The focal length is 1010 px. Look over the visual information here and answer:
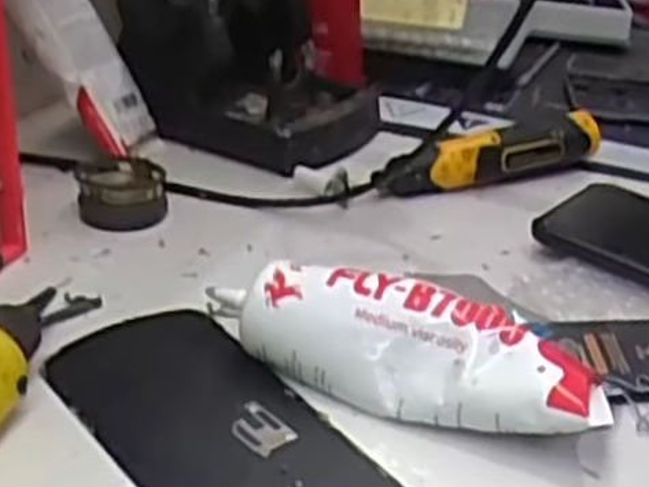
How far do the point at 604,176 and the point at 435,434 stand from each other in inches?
10.82

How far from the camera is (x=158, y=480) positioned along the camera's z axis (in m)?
0.328

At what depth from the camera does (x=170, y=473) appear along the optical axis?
13.03 inches

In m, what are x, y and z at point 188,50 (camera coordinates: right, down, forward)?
(-0.071, -0.103, 0.567)

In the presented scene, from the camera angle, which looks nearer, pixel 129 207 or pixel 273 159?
pixel 129 207

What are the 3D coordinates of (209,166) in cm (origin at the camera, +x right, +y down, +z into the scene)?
(-6.2, -4.2, 58.1)

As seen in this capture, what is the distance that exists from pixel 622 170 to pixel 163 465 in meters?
0.359

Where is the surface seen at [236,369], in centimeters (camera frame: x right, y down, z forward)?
(-3.2, 4.7, 38.3)

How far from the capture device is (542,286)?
446 millimetres

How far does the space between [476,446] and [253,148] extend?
26.2 centimetres

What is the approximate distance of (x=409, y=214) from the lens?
0.522m

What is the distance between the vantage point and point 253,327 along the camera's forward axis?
38.4cm

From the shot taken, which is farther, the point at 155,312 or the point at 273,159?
the point at 273,159

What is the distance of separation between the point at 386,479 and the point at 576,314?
0.131 meters

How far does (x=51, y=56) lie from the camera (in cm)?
54.3

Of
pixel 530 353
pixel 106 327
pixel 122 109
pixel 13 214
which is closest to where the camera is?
pixel 530 353

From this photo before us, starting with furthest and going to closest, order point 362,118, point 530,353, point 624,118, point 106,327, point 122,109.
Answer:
point 624,118
point 362,118
point 122,109
point 106,327
point 530,353

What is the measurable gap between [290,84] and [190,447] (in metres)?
0.308

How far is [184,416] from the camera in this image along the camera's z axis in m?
0.357

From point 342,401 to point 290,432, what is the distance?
0.080 ft

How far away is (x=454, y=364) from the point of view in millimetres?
352

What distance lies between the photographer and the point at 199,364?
385 millimetres

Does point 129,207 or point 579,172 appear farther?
point 579,172
